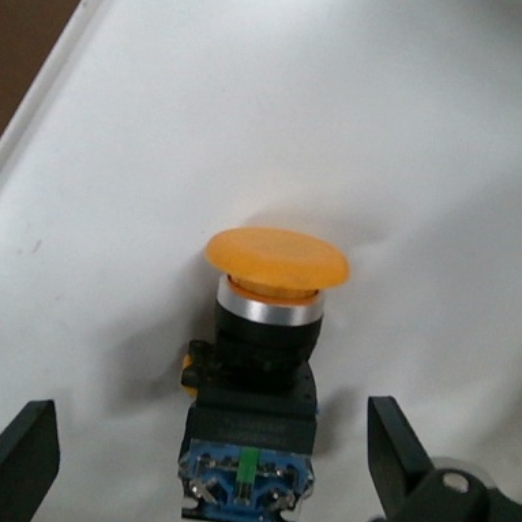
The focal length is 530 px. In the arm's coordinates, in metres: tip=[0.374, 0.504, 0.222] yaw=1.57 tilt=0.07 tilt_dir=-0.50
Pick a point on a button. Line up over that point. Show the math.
Button: at (265, 349)
Spot straight below the gripper: (212, 406)
Error right in the picture ≈ 0.016 m
Error up in the picture ≈ 0.031 m
Picture right, in the arm's axes = (cos(yaw), sin(yaw)) = (cos(1.57), sin(1.57)) = (0.001, 1.000)
Picture up, in the arm's axes = (-sin(yaw), cos(yaw)) = (-1.000, 0.001)
Move = error right · picture right + error up · picture up = 0.016 · (0.001, 1.000) + 0.031 · (-1.000, 0.001) = (-0.031, 0.016) m
New position = tip + move = (0.374, 0.504) + (-0.031, 0.016) = (0.343, 0.520) m
Length of the move = √((-0.031)² + 0.016²) = 0.035 m
Lined up to begin with (within 0.02 m)? 0.035 ≥ 0.02, so no
